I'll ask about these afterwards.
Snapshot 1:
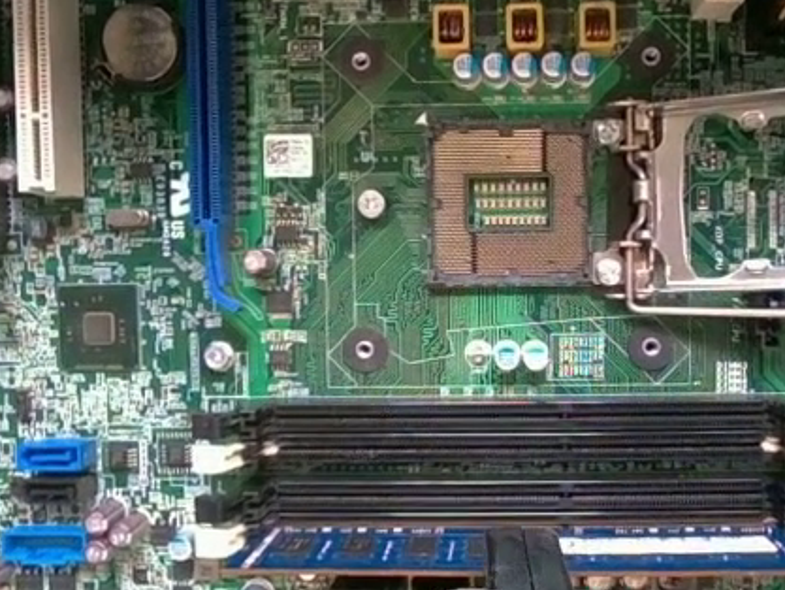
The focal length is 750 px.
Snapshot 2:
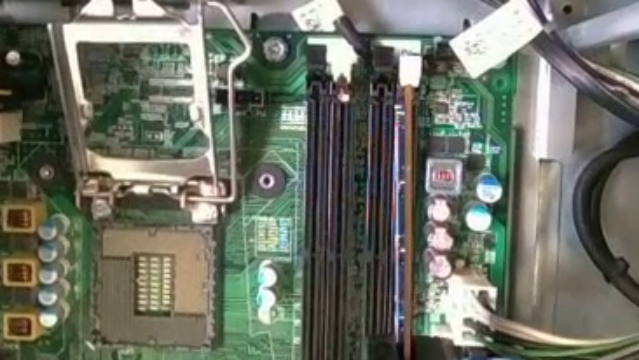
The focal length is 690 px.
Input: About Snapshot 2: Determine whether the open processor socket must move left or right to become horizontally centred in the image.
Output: right
